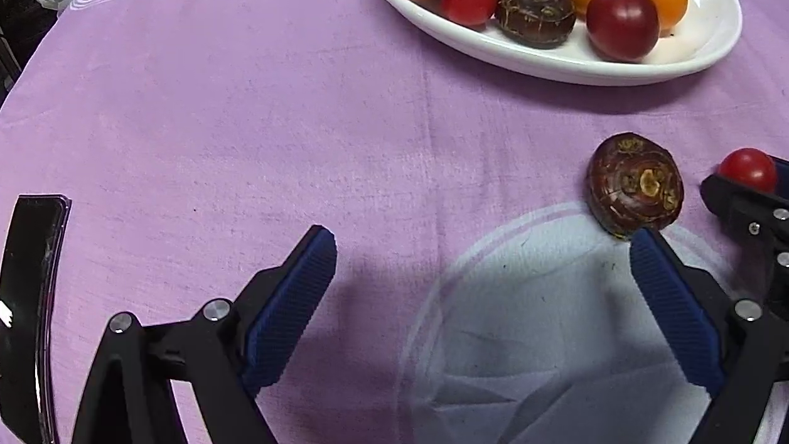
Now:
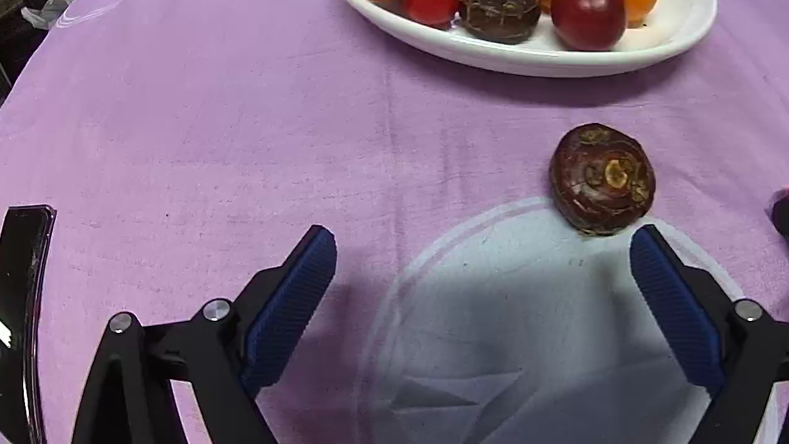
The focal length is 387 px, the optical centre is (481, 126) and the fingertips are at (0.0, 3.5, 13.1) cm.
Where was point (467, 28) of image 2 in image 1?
[504, 31]
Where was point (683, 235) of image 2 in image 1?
[702, 241]
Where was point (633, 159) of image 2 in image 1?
[665, 169]
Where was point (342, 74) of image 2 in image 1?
[378, 72]
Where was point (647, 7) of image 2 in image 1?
[676, 17]
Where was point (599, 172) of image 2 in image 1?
[635, 181]
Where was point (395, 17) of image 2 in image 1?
[433, 17]
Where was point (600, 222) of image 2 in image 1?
[633, 228]
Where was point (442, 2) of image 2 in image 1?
[481, 3]
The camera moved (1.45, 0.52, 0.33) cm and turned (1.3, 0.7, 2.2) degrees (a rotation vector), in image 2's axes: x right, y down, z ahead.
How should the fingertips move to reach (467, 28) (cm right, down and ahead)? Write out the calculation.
In image 1: (504, 31)
Lens distortion: small
With the camera's turn undone = (504, 31) rotated by (-1.3, -0.7, -2.2) degrees = (496, 40)
Shift in x = 496 - 467 = 29 px
Pixels from centre = 496 - 481 = 15 px
Depth = (focal length * move right - pixels from centre * move ahead) / shift = (387 * 1.45 - 15 * 0.33) / 29 = (561.15 - 4.95) / 29 = 556.2 / 29 = 19.2 cm
Right of the camera = (x - centre x) * depth / focal length = (467 - 481) * 19.2 / 387 = -0.7 cm
Down from the camera = (y - centre y) * depth / focal length = (28 - 126) * 19.2 / 387 = -4.9 cm
From the fingertips = (right, down, depth) - fingertips = (-0.7, -4.9, 19.2) - (0.0, 3.5, 13.1) = (-0.7, -8.4, 6.1) cm
Would closing now pinch that exact spot? no
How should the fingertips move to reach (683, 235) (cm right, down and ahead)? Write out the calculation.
In image 1: (702, 241)
Lens distortion: too large to triangulate
Depth by eye ≈ 14.0 cm
Right of the camera ≈ 8.3 cm
Down from the camera ≈ 4.5 cm
From the fingertips = (right, down, depth) - fingertips = (8.3, 4.5, 14.0) - (0.0, 3.5, 13.1) = (8.3, 1.0, 0.9) cm
Would closing now pinch that exact spot? no
